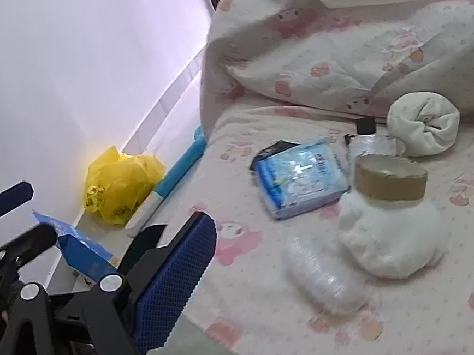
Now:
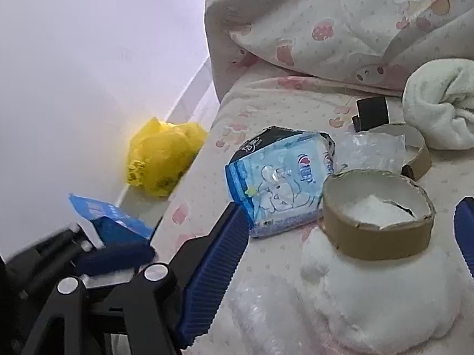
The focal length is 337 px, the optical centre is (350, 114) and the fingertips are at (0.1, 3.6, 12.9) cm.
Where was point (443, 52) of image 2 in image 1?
[416, 87]
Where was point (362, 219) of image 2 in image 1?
[388, 172]
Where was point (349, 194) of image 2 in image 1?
[375, 164]
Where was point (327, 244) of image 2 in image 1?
[360, 197]
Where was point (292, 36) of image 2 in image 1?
[291, 73]
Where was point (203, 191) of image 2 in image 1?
[219, 191]
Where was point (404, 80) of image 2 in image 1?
[387, 107]
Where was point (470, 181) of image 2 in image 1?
[437, 173]
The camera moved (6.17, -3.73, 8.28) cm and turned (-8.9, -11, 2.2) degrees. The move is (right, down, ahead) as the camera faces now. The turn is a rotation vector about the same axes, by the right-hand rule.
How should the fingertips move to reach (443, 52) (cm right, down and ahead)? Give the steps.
Match in image 1: (416, 87)
Lens distortion: small
Corrected for the turn = (416, 87) rotated by (8.9, 11, -2.2) degrees = (487, 26)
Disparity in x = 487 − 443 = 44 px
Pixels from centre = 487 − 350 = 137 px
Depth = (focal length × move right − pixels from centre × move ahead) ÷ disparity = (337 × 6.17 − 137 × 8.28) ÷ 44 = (2079.29 − 1134.36) ÷ 44 = 944.93 ÷ 44 = 21.5 cm
Right of the camera ≈ 6.1 cm
Down from the camera ≈ -4.1 cm
Offset = (right, down, depth) − fingertips = (6.1, -4.1, 21.5) − (0.1, 3.6, 12.9) = (6.0, -7.7, 8.6) cm
Between the fingers? no
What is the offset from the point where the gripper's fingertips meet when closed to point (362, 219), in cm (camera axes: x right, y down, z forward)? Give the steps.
Match in image 1: (388, 172)
Lens distortion: small
Corrected for the turn = (388, 172) rotated by (8.9, 11, -2.2) degrees = (456, 117)
Disparity in y = 117 − 219 = -102 px
Pixels from centre = 117 − 114 = 3 px
Depth = (focal length × move down − pixels from centre × move ahead) ÷ disparity = (337 × (-3.73) − 3 × 8.28) ÷ (-102) = (-1257.01 − 24.84) ÷ (-102) = -1281.85 ÷ (-102) = 12.6 cm
Right of the camera ≈ 0.4 cm
Down from the camera ≈ 4.1 cm
Offset = (right, down, depth) − fingertips = (0.4, 4.1, 12.6) − (0.1, 3.6, 12.9) = (0.3, 0.5, -0.3) cm
Between the fingers? yes
